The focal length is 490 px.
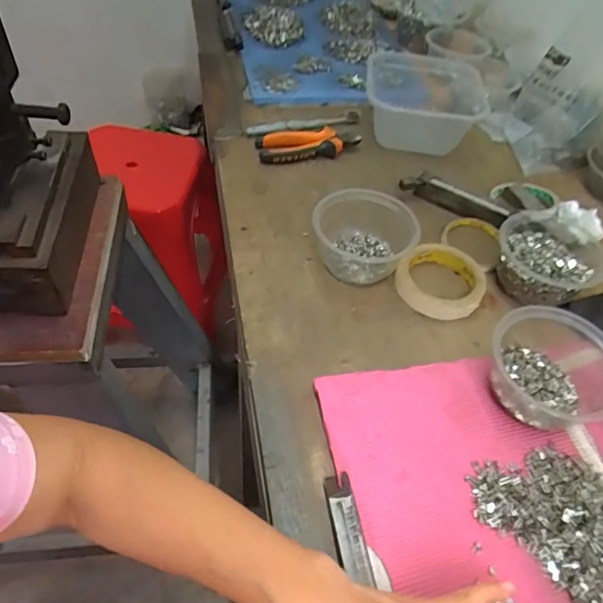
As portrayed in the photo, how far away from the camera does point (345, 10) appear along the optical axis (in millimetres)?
967

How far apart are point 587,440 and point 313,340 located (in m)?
0.266

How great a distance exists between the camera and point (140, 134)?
1.143m

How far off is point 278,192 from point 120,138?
646 mm

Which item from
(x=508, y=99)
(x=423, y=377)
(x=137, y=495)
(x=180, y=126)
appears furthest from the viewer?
(x=180, y=126)

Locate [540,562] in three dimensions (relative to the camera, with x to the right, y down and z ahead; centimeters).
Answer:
(18.1, 19.8, 37.5)

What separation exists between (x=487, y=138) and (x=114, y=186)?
0.555 meters

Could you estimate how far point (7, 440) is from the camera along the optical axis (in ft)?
0.946

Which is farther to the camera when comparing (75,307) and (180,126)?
(180,126)

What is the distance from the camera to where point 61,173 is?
0.547 metres

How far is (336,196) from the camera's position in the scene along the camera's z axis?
1.808ft

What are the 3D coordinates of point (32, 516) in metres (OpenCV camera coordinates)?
(-0.177, 0.141, 0.325)

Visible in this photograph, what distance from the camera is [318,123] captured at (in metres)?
0.735

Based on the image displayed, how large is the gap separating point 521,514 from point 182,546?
0.264 metres

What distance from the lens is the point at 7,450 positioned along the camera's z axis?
287 mm

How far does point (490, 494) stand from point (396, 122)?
0.490 meters

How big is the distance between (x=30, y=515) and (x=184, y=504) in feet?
0.329

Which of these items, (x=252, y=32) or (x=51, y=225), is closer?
(x=51, y=225)

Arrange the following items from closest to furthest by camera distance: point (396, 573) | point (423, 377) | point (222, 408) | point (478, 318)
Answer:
point (396, 573), point (423, 377), point (478, 318), point (222, 408)

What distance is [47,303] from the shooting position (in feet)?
1.699

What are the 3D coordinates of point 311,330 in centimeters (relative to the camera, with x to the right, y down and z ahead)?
(1.1, 3.0, 51.1)

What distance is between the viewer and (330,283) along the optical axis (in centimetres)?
55.6

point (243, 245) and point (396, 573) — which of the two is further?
point (243, 245)
